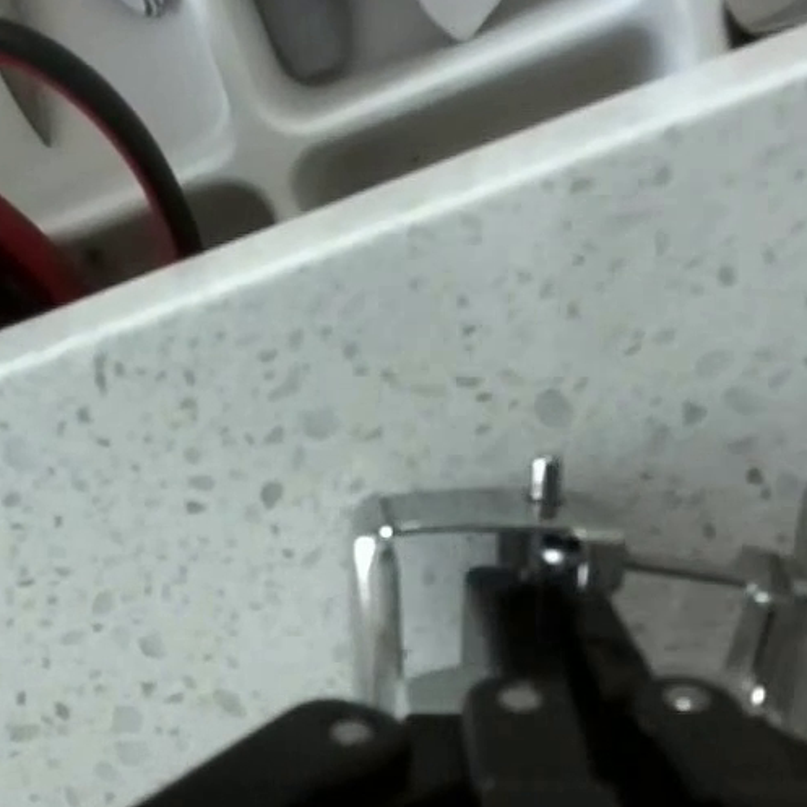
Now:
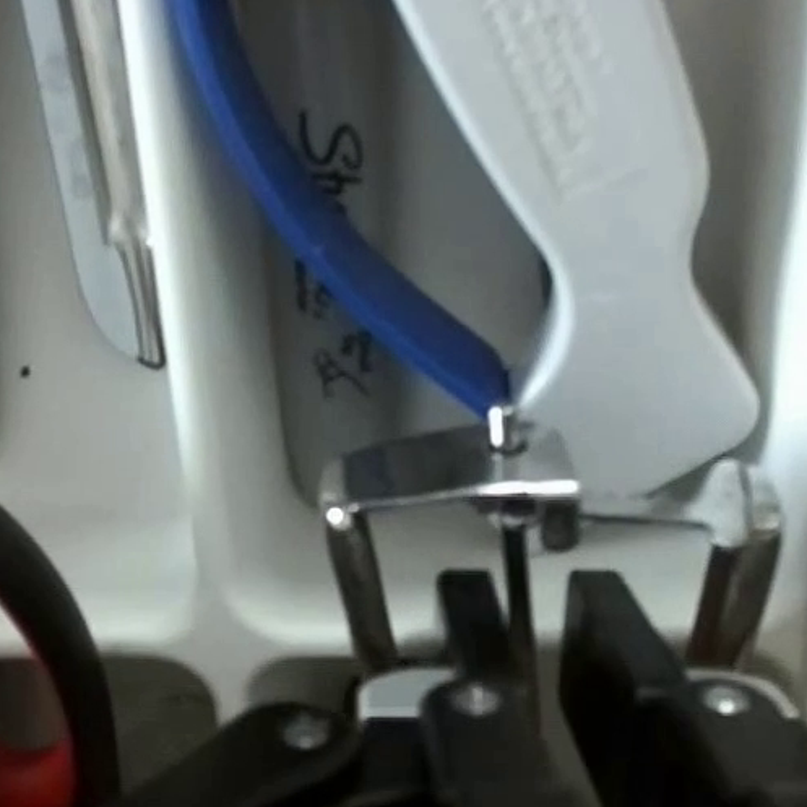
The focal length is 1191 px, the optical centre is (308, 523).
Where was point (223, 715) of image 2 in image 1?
[281, 216]
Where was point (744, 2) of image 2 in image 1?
out of view
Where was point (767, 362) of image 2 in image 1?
out of view
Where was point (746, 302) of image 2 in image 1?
out of view
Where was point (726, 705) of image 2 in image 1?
on the gripper
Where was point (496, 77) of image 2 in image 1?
out of view
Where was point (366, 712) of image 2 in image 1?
on the gripper
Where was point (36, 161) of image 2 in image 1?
out of view
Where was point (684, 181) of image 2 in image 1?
out of view
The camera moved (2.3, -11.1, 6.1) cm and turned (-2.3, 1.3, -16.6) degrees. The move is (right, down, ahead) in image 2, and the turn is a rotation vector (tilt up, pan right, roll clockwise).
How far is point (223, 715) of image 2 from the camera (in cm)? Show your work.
Same point in image 1: (281, 216)
Lens distortion: small
With the camera's turn undone = (281, 216) rotated by (2.3, -1.3, 16.6) degrees = (351, 166)
Parallax in y = 166 - 715 = -549 px
Pixels from centre = 166 - 523 = -357 px
Depth = (focal length * move down - pixels from centre * move ahead) / parallax = (1191 * (-11.1) - (-357) * 6.1) / (-549) = (-13220.1 - (-2177.7)) / (-549) = -11042.4 / (-549) = 20.1 cm
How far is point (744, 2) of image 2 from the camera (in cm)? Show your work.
Same point in image 1: out of view, so can't triangulate
Depth by eye: about 17.8 cm
